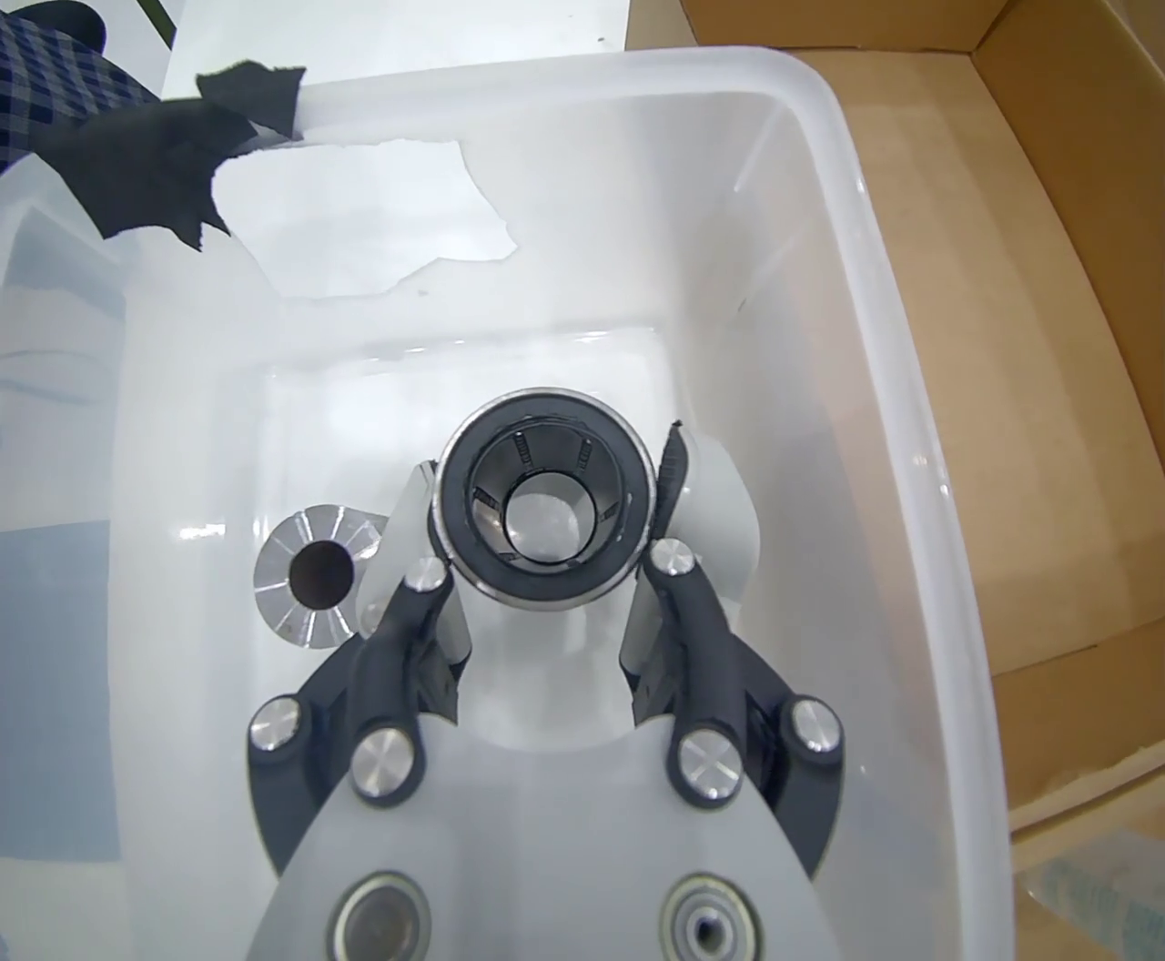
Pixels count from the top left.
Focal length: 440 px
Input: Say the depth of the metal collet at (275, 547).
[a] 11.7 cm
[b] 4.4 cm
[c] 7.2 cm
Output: a
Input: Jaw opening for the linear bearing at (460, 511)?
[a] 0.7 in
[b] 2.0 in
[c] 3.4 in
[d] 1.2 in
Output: b
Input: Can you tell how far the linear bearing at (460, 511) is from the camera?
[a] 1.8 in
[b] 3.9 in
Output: b
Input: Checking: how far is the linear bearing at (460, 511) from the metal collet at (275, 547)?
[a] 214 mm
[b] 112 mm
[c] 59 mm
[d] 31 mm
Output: c
